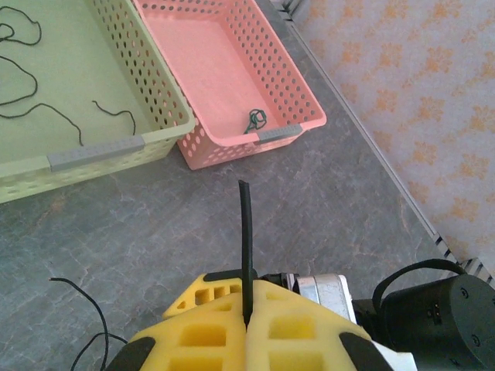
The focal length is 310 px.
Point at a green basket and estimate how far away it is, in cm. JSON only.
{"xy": [97, 53], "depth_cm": 39.5}
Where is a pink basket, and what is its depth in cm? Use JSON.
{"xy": [233, 69], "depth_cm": 51.6}
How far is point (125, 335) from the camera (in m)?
0.28
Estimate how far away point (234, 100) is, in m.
0.49
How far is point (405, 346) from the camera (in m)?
0.20
